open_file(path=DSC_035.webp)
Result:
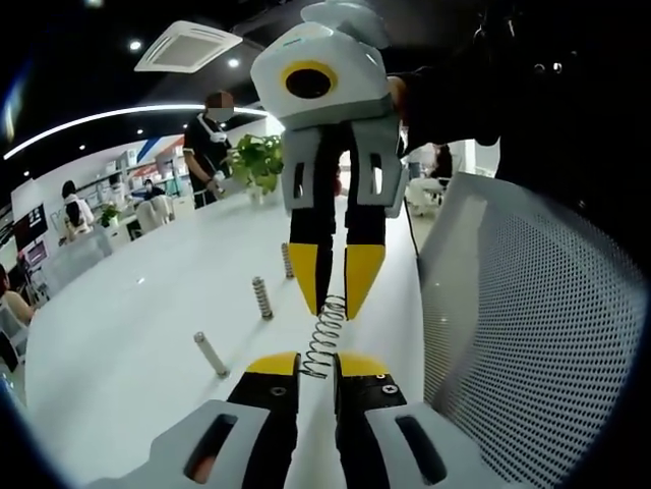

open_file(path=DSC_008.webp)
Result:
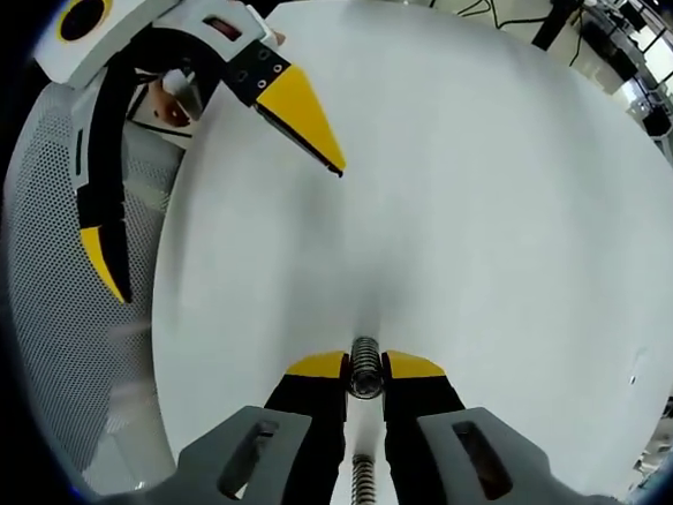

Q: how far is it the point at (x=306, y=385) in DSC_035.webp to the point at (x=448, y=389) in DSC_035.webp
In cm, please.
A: 13.2 cm
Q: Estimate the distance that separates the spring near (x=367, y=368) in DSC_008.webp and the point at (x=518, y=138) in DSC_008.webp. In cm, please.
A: 21.1 cm
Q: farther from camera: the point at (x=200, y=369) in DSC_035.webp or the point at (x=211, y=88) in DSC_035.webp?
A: the point at (x=211, y=88) in DSC_035.webp
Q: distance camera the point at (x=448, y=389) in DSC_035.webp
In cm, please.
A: 14.3 cm
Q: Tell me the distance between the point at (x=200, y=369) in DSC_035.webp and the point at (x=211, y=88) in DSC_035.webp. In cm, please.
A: 496.2 cm
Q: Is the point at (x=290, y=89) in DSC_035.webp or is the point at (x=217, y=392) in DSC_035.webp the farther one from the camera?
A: the point at (x=217, y=392) in DSC_035.webp
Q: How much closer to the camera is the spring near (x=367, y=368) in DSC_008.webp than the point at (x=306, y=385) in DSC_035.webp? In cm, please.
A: 6.7 cm
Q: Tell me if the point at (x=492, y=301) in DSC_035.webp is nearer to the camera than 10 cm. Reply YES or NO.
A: NO
